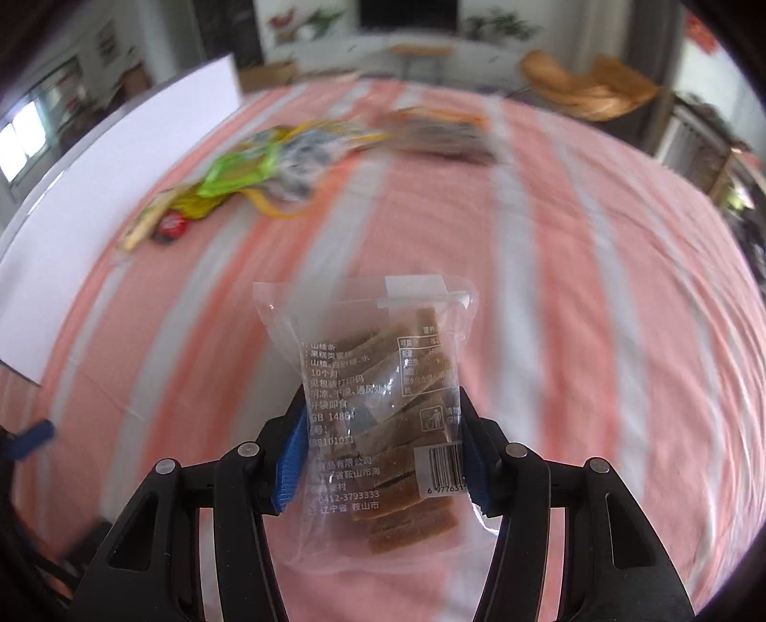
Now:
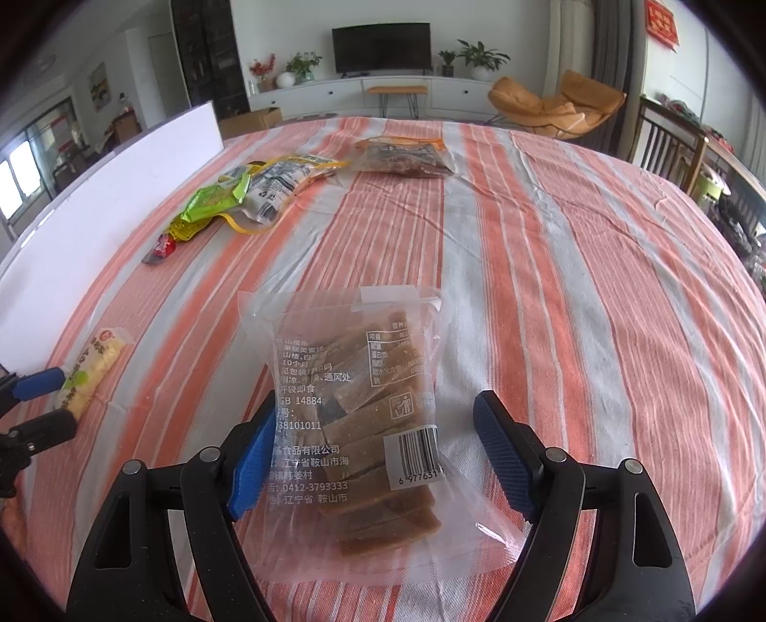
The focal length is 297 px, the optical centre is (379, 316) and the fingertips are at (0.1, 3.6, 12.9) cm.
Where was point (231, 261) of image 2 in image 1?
[257, 246]
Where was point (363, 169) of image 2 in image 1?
[405, 147]
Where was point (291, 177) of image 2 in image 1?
[324, 149]
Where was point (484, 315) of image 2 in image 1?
[531, 336]
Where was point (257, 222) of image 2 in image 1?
[284, 201]
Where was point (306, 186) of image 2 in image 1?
[340, 161]
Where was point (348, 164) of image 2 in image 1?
[387, 138]
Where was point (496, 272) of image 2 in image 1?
[544, 287]
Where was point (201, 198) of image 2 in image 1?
[222, 169]
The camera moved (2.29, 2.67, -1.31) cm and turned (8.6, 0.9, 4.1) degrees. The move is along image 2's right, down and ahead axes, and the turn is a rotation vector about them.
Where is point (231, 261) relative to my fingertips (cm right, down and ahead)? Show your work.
Same point in image 1: (257, 246)
Lens distortion: significant, but it mostly cancels in the depth
With the camera's turn undone = (257, 246) rotated by (-8.6, -0.9, -4.1) degrees = (251, 300)
Parallax in y = 300 - 261 = 39 px
Pixels from centre = 300 - 316 = -16 px
Depth = (focal length × move down - pixels from centre × move ahead) / parallax = (297 × 2.67 - (-16) × (-1.31)) / 39 = (792.99 - 20.96) / 39 = 772.03 / 39 = 19.8 cm
Right of the camera ≈ -11.0 cm
Down from the camera ≈ -4.1 cm
From the fingertips = (right, down, depth) - fingertips = (-11.0, -4.1, 19.8) - (0.1, 3.6, 12.9) = (-11.1, -7.7, 6.9) cm
Between the fingers? no
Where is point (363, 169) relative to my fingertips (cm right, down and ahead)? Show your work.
Same point in image 1: (405, 147)
Lens distortion: too large to triangulate
Depth by eye ≈ 24.0 cm
Right of the camera ≈ -1.4 cm
Down from the camera ≈ -13.0 cm
From the fingertips = (right, down, depth) - fingertips = (-1.4, -13.0, 24.0) - (0.1, 3.6, 12.9) = (-1.5, -16.6, 11.1) cm
Between the fingers? no
